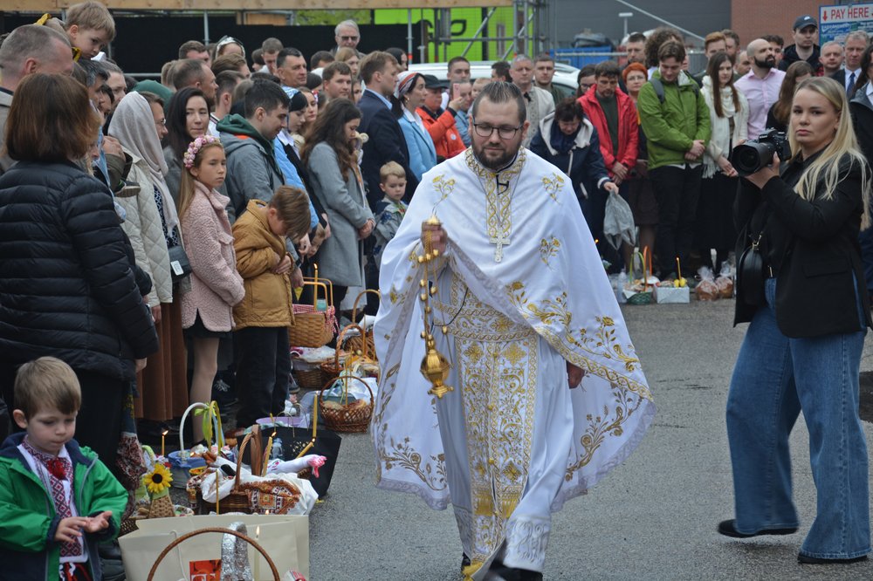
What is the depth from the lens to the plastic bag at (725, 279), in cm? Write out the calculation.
Edges: (724, 261), (724, 299)
Physical size parallel to the image plane ≈ 38.4 cm
Size in pixels = 299 − 261 = 38 px
Focal length ≈ 2130 px
Distance = focal length × physical size / size in pixels = 2130 × 38.4 / 38 = 2152.4 cm
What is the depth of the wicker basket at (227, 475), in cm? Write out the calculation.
Edges: (253, 429), (253, 513)
Physical size parallel to the image plane ≈ 38.6 cm
Size in pixels = 513 − 429 = 84 px
Distance = focal length × physical size / size in pixels = 2130 × 38.6 / 84 = 978.8 cm
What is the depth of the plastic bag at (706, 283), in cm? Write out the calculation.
Edges: (705, 266), (705, 300)
Physical size parallel to the image plane ≈ 35.3 cm
Size in pixels = 300 − 266 = 34 px
Distance = focal length × physical size / size in pixels = 2130 × 35.3 / 34 = 2211.4 cm
